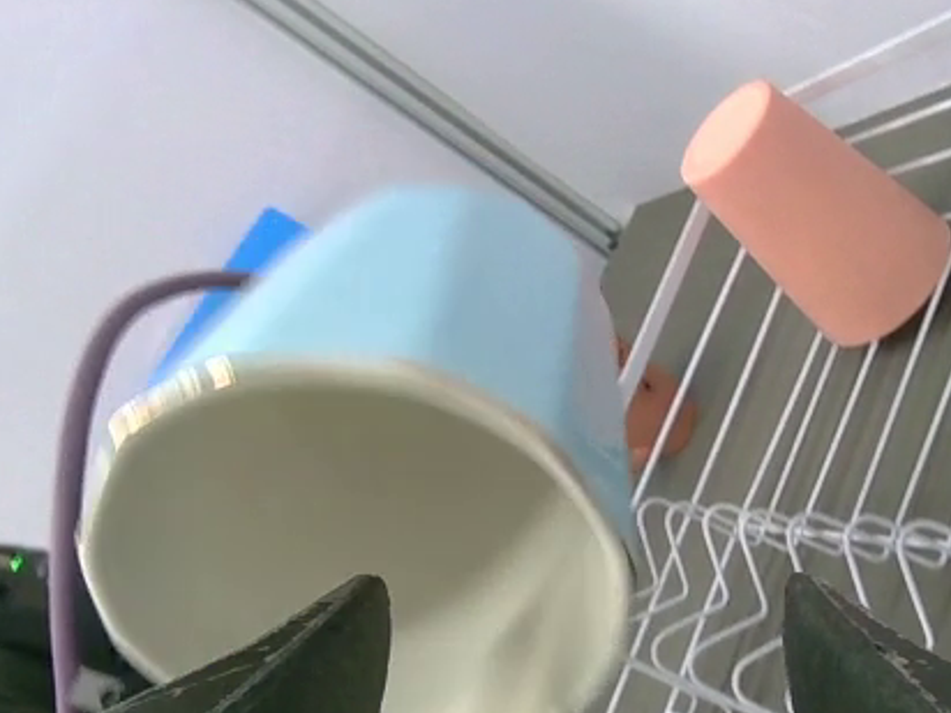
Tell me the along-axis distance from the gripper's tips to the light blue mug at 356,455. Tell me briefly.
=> 1 in.
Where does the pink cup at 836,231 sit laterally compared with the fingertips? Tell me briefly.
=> Just about 5 in right.
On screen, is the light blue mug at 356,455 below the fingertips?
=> Nope.
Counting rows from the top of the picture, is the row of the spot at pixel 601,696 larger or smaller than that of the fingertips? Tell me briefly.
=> The row number is larger for the spot at pixel 601,696.
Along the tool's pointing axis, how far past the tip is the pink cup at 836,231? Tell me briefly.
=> 12 in.
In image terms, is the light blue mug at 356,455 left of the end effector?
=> Yep
